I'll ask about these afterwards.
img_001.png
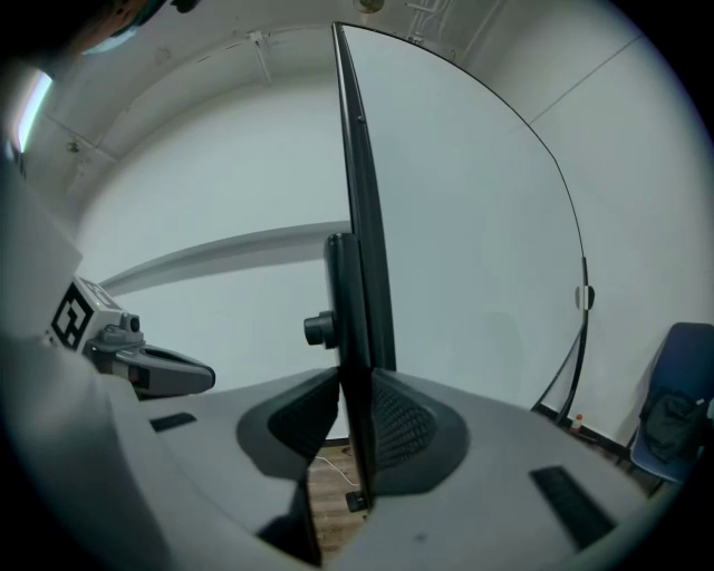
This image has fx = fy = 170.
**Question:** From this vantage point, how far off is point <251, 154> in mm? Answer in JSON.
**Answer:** {"answer_mm": 762}

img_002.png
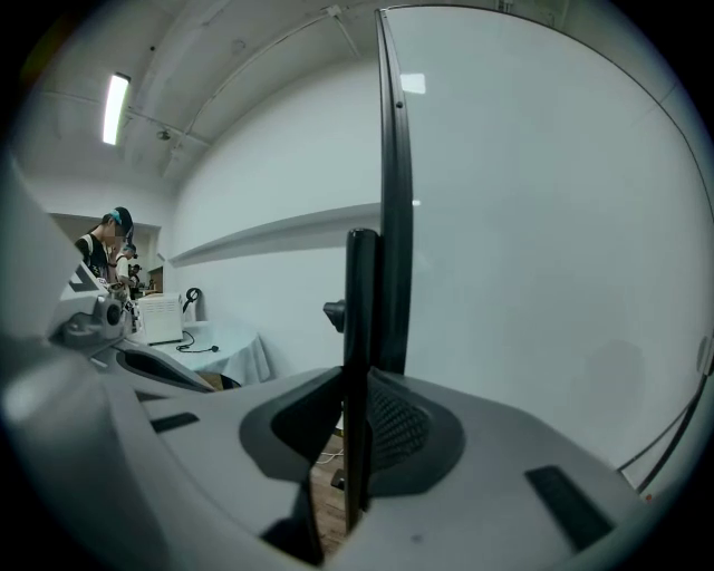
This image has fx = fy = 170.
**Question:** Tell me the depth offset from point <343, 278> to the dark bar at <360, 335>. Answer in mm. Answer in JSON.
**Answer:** {"answer_mm": -771}

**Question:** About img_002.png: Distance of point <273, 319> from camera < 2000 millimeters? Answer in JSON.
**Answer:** {"answer": true}

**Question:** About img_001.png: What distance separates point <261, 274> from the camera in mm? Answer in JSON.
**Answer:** {"answer_mm": 878}

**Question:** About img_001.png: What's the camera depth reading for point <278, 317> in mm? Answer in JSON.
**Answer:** {"answer_mm": 883}

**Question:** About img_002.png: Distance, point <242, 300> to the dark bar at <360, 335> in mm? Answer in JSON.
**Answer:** {"answer_mm": 1418}

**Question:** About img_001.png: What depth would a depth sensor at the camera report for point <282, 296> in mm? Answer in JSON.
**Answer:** {"answer_mm": 891}

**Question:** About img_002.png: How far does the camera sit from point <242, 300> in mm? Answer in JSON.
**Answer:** {"answer_mm": 1176}

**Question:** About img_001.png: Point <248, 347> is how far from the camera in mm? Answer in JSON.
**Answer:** {"answer_mm": 853}

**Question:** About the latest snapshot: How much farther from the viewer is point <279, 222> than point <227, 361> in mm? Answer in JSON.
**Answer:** {"answer_mm": 243}

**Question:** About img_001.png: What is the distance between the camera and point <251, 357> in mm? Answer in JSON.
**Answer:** {"answer_mm": 854}

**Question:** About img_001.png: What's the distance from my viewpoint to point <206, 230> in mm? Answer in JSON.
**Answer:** {"answer_mm": 720}

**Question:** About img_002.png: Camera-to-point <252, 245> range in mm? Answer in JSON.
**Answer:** {"answer_mm": 1120}

